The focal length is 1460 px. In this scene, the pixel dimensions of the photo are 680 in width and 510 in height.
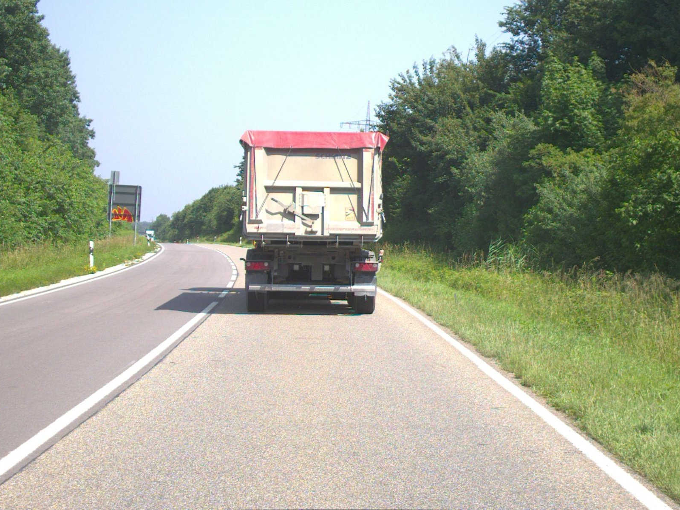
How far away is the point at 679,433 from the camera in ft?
35.7

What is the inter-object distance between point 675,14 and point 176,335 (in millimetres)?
30730

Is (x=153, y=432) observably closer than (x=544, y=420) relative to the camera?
Yes

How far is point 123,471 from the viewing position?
30.3ft

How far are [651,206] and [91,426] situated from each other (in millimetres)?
19259

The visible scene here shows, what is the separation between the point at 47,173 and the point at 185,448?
5849 cm

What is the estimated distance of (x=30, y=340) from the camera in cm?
1941

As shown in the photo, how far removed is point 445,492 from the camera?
8.78 metres

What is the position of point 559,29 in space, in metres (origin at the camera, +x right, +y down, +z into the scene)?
(9.43, -9.62, 62.67)

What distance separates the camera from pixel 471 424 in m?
11.9

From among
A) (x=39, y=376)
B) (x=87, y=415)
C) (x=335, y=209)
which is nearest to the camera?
(x=87, y=415)

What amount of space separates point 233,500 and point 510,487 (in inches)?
68.2

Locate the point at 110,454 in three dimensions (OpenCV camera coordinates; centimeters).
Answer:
(-157, 136, 996)

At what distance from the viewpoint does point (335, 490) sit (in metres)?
8.69

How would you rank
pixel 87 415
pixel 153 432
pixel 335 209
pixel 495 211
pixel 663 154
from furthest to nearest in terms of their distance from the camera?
pixel 495 211, pixel 663 154, pixel 335 209, pixel 87 415, pixel 153 432

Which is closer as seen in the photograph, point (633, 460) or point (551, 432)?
point (633, 460)

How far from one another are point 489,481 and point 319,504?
134 cm

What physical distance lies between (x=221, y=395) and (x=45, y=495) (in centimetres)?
543

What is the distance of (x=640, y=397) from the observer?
13455mm

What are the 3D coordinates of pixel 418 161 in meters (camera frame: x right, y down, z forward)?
(3.70, -4.37, 68.41)

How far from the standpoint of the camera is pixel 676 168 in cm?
3288

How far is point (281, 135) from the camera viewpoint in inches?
1031

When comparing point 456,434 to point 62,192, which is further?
point 62,192
